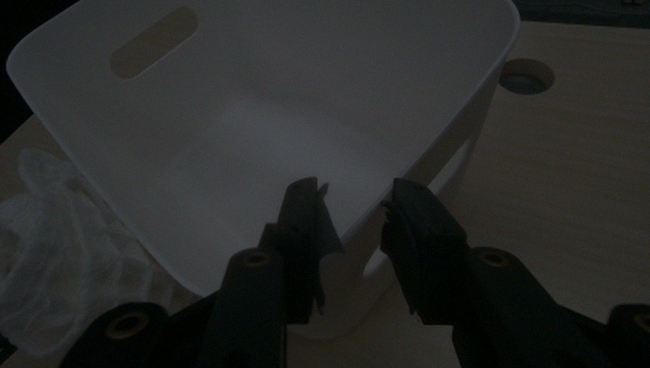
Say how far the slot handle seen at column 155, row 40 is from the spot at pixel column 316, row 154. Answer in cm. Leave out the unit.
32.5
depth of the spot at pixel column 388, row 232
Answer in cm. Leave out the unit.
9.5
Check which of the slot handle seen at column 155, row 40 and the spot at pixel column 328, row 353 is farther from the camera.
slot handle seen at column 155, row 40
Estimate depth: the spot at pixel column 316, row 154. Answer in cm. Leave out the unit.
29.8
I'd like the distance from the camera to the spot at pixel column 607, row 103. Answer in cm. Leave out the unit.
28.1
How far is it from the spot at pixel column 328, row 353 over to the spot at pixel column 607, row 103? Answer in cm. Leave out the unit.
30.4
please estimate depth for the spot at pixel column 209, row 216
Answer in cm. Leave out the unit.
28.3
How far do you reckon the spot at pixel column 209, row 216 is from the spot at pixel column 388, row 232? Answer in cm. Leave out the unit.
22.2
